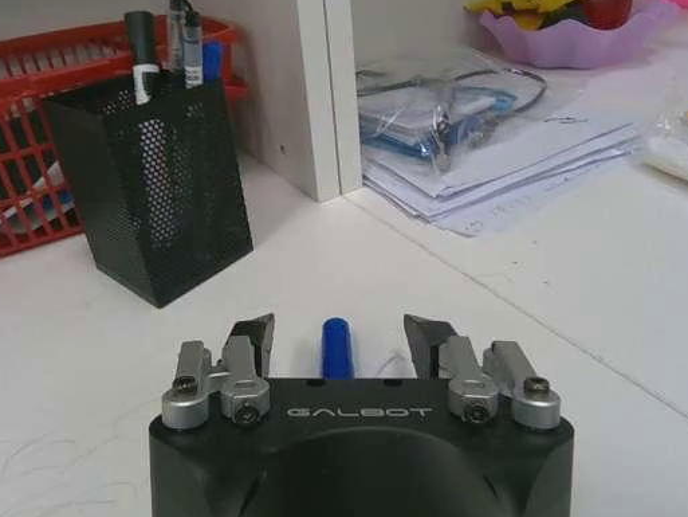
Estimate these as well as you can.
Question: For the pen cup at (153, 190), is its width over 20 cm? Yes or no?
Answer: no

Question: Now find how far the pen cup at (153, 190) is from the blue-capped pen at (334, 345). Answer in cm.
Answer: roughly 11.8 cm

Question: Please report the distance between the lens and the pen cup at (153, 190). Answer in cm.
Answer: roughly 26.3 cm

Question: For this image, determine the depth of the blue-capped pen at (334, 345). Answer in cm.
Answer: roughly 22.7 cm

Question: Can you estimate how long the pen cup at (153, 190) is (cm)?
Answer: roughly 13.1 cm

